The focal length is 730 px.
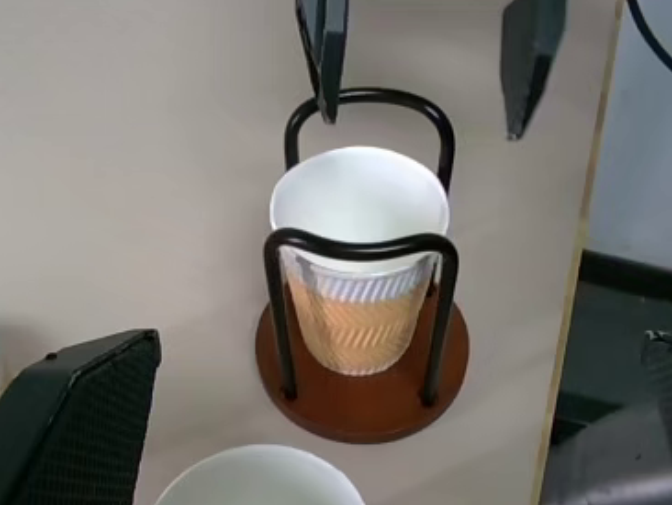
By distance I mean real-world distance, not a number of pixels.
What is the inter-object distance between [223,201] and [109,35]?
20.3 centimetres

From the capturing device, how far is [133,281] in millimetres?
394

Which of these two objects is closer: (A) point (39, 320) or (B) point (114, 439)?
(B) point (114, 439)

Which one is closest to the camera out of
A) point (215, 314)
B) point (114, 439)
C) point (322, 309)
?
point (114, 439)

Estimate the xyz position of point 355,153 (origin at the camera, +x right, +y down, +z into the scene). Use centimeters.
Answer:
(0.8, -4.0, 30.0)

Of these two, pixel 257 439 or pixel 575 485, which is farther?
pixel 575 485

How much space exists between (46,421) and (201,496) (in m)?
0.185

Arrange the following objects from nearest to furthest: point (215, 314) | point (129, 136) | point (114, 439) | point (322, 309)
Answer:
point (114, 439) < point (322, 309) < point (215, 314) < point (129, 136)

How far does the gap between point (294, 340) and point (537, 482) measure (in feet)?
0.426

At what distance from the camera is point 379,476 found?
0.319m

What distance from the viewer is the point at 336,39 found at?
0.877 ft

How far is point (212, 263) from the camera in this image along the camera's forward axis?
15.74 inches

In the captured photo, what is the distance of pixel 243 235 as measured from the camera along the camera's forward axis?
0.412m

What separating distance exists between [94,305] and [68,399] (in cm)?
32.9

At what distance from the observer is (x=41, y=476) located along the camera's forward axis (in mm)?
65

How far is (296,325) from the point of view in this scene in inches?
14.18

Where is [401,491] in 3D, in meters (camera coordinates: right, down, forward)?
(0.029, 0.106, 0.315)

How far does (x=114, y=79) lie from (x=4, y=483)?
19.20 inches

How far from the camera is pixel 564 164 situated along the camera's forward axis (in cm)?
43.8

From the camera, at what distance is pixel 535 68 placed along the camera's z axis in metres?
0.252

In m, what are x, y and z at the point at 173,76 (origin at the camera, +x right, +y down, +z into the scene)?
(-0.113, -0.122, 0.509)

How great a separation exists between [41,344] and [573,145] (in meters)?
0.327

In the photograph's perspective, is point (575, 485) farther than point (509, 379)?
Yes
